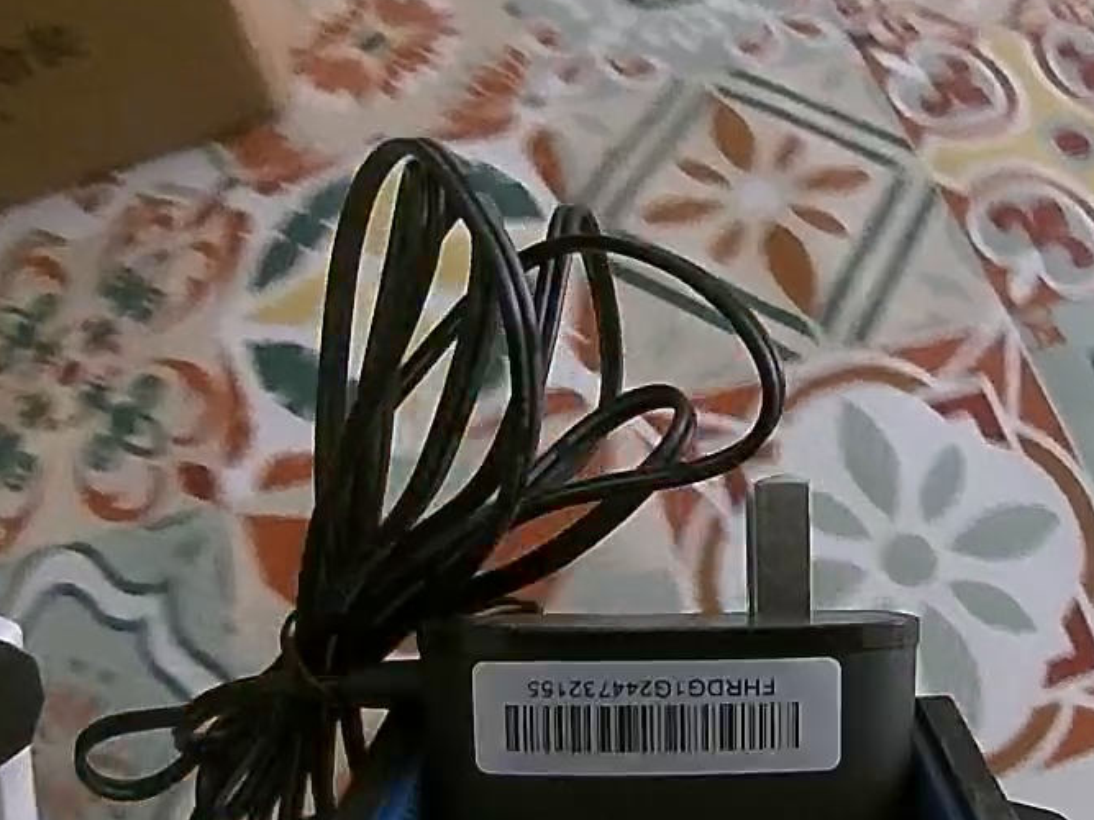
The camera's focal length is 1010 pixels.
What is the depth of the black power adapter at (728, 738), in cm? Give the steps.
Physical span ≈ 5.1 cm
Opposite edges: (426, 753), (914, 730)
Span in pixels = √((914 − 426)² + (753 − 730)²) = 489 px
Distance from the camera = focal length × physical span ÷ span in pixels = 1010 × 5.1 ÷ 489 = 10.5 cm
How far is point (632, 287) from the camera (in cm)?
23.1
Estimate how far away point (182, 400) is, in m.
0.223
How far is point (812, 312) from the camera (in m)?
0.227
